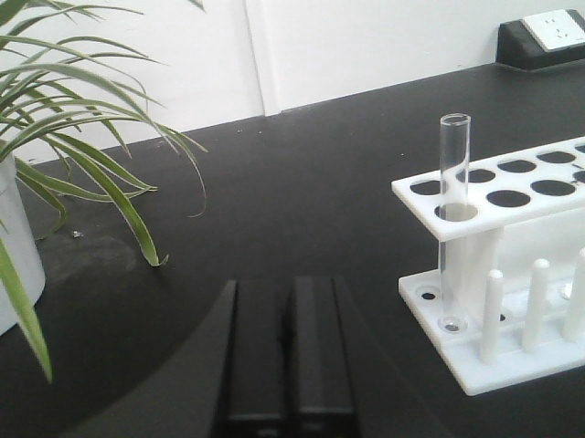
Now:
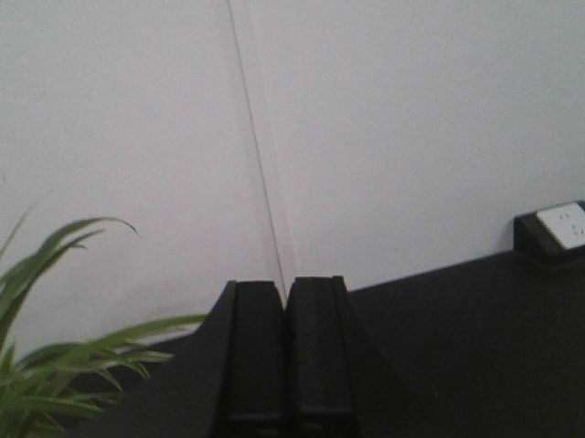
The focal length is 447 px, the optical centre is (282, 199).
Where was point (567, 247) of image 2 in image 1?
[549, 49]
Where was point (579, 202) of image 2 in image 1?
[567, 10]
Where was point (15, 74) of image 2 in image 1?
out of view
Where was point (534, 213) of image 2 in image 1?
[519, 19]
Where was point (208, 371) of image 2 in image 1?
on the gripper
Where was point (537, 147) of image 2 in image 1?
out of view
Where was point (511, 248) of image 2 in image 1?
[493, 60]
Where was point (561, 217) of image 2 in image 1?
[547, 22]
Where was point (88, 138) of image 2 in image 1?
out of view
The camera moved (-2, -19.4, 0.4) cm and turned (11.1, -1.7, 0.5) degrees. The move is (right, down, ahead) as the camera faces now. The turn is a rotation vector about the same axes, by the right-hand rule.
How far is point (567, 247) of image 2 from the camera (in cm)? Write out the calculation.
In image 1: (549, 49)
Lens distortion: small
Corrected for the turn = (549, 49) rotated by (-11.1, 1.7, -0.5) degrees = (554, 136)
Parallax in y = 136 - 247 = -111 px
Pixels from centre = 136 - 199 = -63 px
Depth = (focal length * move down - pixels from centre * move ahead) / parallax = (447 * (-19.4) - (-63) * 0.4) / (-111) = (-8671.8 - (-25.2)) / (-111) = -8646.6 / (-111) = 77.9 cm
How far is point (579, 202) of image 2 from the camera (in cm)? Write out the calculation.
In image 1: (567, 10)
Lens distortion: small
Corrected for the turn = (567, 10) rotated by (-11.1, 1.7, -0.5) degrees = (567, 101)
Parallax in y = 101 - 202 = -101 px
Pixels from centre = 101 - 199 = -98 px
Depth = (focal length * move down - pixels from centre * move ahead) / parallax = (447 * (-19.4) - (-98) * 0.4) / (-101) = (-8671.8 - (-39.2)) / (-101) = -8632.6 / (-101) = 85.5 cm
